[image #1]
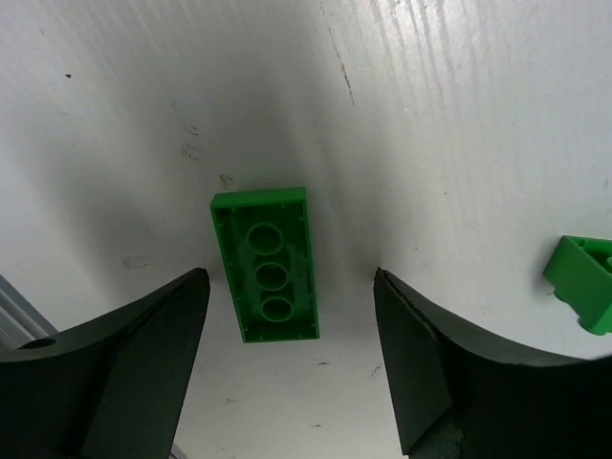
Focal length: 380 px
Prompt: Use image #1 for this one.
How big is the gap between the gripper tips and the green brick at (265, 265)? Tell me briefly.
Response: My estimate: 1.3 cm.

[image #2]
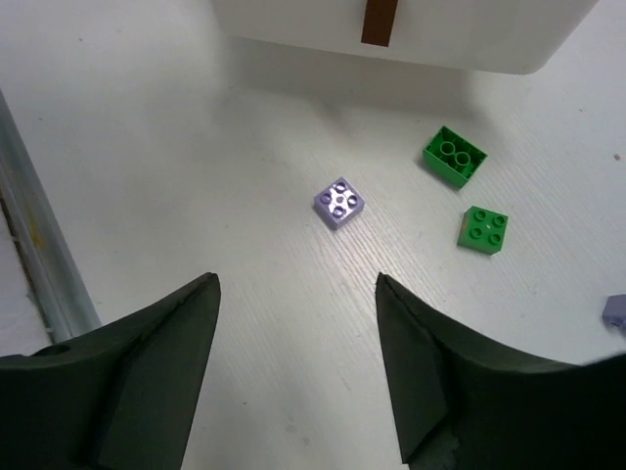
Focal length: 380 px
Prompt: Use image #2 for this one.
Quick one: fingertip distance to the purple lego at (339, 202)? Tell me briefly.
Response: approx 18.8 cm

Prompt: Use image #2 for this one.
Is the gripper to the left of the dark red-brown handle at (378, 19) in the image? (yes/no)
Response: yes

